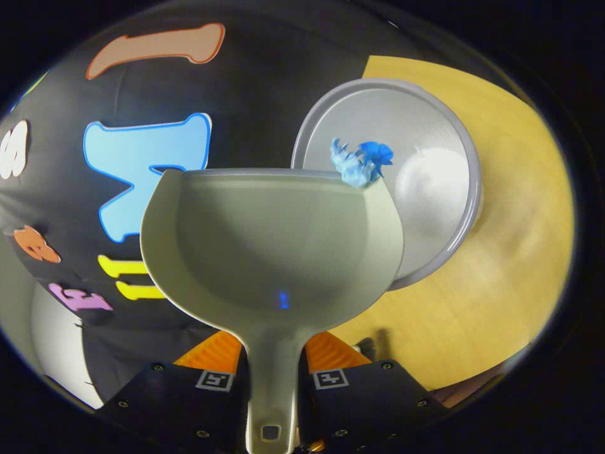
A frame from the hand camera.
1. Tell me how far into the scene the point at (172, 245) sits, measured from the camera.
5.7 inches.
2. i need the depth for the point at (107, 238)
13.4 inches.
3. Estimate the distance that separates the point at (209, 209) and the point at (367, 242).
5.7 inches.
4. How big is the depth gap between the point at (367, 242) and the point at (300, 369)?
3.7 inches.
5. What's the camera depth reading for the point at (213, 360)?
2.9 inches.
